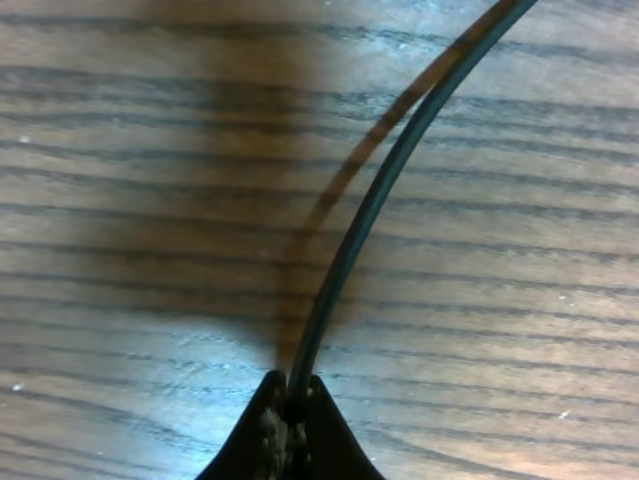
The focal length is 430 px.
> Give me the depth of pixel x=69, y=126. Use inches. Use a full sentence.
From the lens, pixel x=69, y=126 is about 3.2 inches away.
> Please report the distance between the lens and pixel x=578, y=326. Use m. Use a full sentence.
Pixel x=578, y=326 lies at roughly 0.106 meters from the camera.
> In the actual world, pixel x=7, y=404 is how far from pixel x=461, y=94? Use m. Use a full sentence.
A string stretched from pixel x=7, y=404 to pixel x=461, y=94 would measure 0.125 meters.
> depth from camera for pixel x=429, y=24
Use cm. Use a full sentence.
The distance between the lens and pixel x=429, y=24 is 8.2 centimeters.
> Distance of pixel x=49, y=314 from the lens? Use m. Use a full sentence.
Along the camera's viewing axis, pixel x=49, y=314 is 0.093 meters out.
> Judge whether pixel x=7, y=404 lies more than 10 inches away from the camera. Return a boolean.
false
